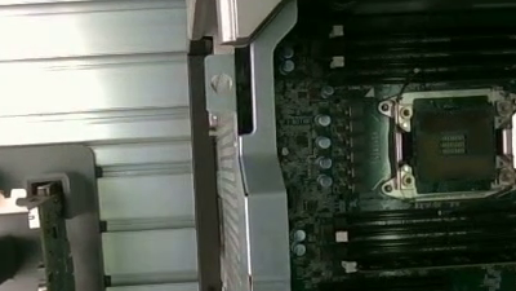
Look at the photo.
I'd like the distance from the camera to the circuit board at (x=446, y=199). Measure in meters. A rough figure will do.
0.35
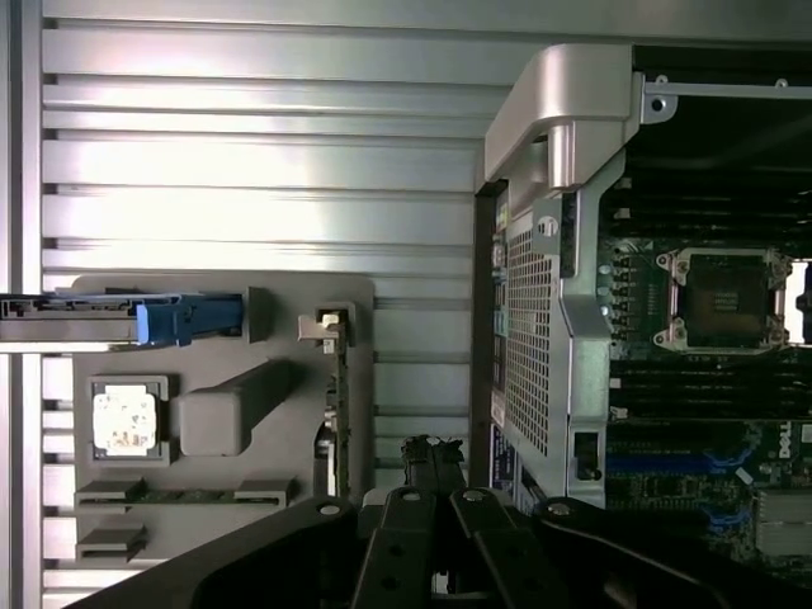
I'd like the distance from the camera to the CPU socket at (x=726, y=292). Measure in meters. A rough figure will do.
0.35
